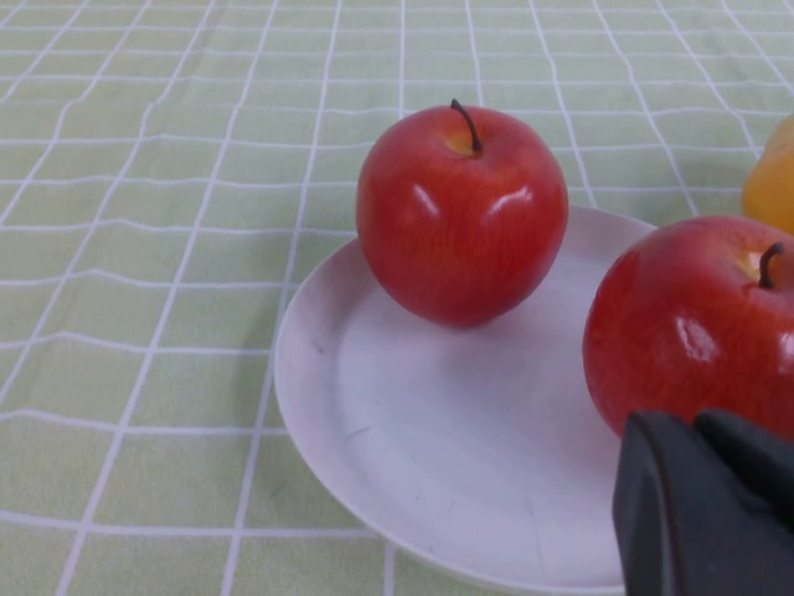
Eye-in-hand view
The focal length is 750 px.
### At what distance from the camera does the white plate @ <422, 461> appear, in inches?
10.1 in

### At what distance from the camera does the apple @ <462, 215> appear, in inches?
10.0 in

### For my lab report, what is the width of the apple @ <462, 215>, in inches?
3.1 in

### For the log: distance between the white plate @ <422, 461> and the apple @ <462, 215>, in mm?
85 mm

